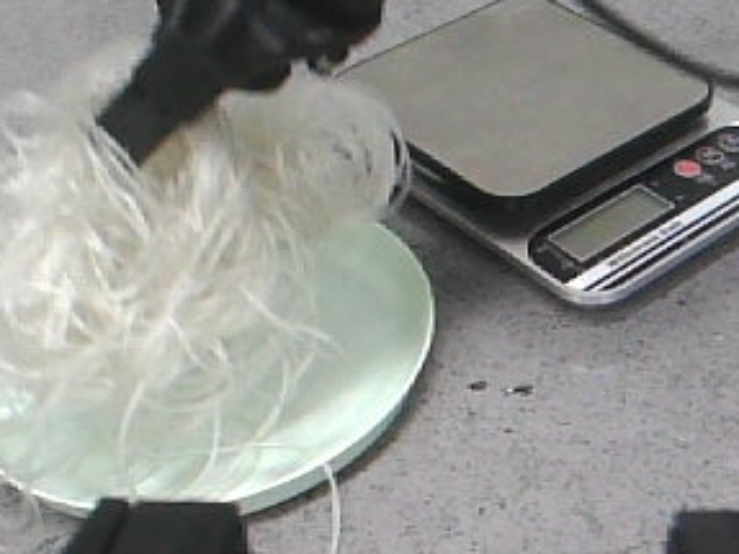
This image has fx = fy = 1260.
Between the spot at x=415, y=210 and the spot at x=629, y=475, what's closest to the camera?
Closer: the spot at x=629, y=475
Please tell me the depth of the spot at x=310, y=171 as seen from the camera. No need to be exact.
The depth is 44 cm.
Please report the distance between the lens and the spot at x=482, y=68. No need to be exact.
Its depth is about 60 cm.
